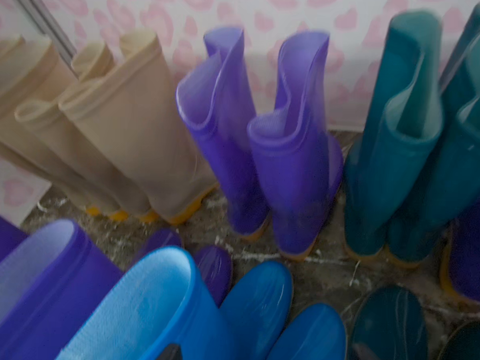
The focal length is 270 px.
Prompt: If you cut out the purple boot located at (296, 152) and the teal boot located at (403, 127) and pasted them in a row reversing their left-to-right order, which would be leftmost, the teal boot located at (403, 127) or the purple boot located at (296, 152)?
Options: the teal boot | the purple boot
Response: the teal boot

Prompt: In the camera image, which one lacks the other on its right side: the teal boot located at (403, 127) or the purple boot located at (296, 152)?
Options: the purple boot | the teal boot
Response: the teal boot

